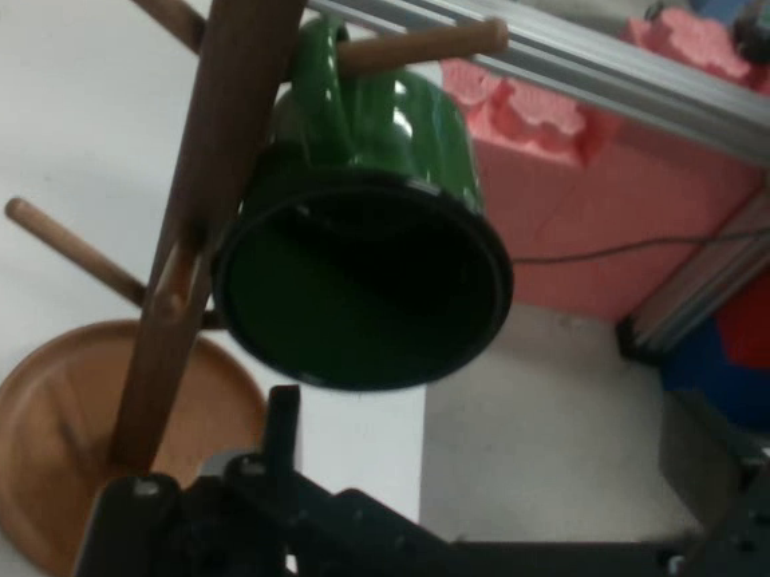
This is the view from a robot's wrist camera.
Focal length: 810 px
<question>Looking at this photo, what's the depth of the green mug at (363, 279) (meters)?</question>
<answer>0.311 meters</answer>
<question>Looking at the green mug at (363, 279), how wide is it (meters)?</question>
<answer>0.082 meters</answer>
